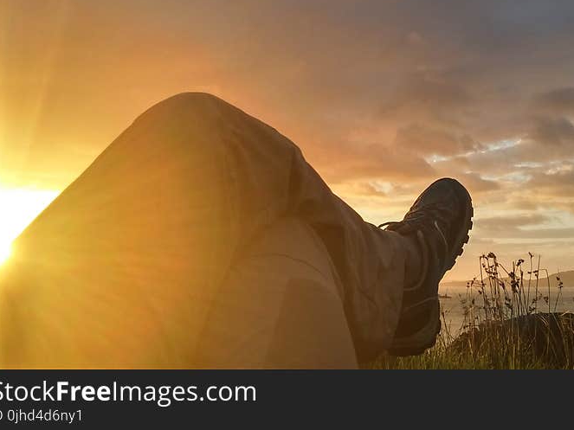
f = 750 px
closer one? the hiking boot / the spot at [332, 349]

the spot at [332, 349]

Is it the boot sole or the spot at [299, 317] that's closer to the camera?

the spot at [299, 317]

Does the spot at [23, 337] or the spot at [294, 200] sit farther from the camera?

the spot at [294, 200]

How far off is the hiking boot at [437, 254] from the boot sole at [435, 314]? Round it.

approximately 12 centimetres

